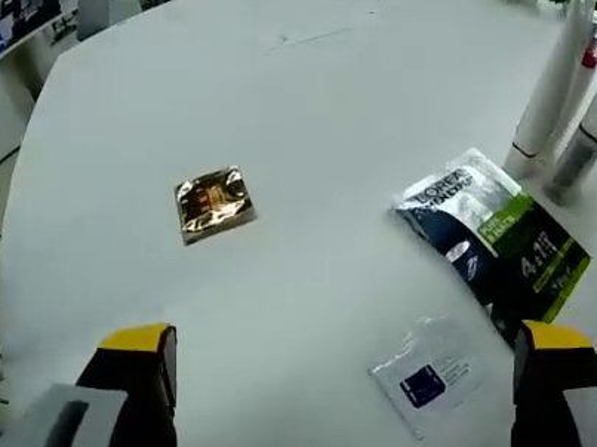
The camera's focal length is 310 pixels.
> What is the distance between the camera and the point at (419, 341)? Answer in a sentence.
The estimated depth of the point at (419, 341) from the camera is 18.4 cm.
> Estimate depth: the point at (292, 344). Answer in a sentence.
The z-distance from the camera to the point at (292, 344) is 19.5 cm.
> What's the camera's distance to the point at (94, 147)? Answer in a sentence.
From where the picture was taken, the point at (94, 147) is about 33.6 cm away.
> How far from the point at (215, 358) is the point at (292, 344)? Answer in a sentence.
Taking depth into account, the point at (292, 344) and the point at (215, 358) are 5.4 cm apart.
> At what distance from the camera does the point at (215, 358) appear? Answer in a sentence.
In this image, the depth of the point at (215, 358) is roughly 19.3 cm.
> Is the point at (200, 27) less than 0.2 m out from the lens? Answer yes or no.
no
